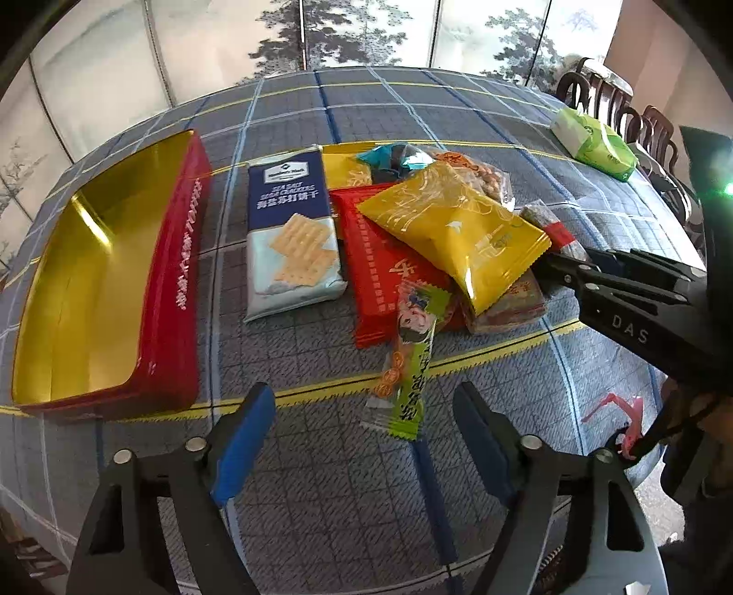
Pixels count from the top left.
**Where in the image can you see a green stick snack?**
(408, 362)

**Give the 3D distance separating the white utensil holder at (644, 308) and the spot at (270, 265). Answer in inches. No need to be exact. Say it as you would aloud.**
not found

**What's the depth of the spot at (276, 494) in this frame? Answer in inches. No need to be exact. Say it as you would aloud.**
four inches

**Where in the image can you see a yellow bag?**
(454, 229)

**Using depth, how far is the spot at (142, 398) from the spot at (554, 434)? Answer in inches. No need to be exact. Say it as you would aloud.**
eight inches

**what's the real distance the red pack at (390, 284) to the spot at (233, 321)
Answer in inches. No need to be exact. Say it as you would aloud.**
four inches

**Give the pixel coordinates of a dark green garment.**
dark green garment not found

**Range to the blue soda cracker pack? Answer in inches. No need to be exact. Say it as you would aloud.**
six inches

